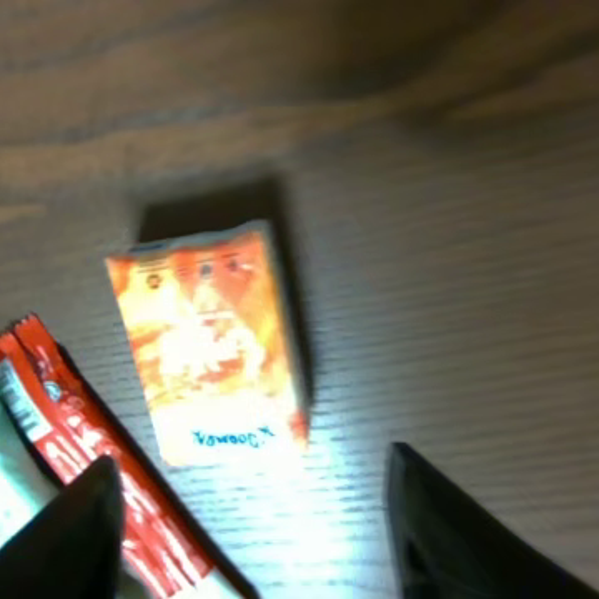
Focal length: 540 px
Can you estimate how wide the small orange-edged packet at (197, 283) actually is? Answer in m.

The small orange-edged packet at (197, 283): about 0.048 meters.

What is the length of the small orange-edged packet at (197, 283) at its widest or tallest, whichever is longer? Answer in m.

I'd put the small orange-edged packet at (197, 283) at 0.071 meters.

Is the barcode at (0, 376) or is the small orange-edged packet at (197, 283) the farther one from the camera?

The barcode is the farther one.

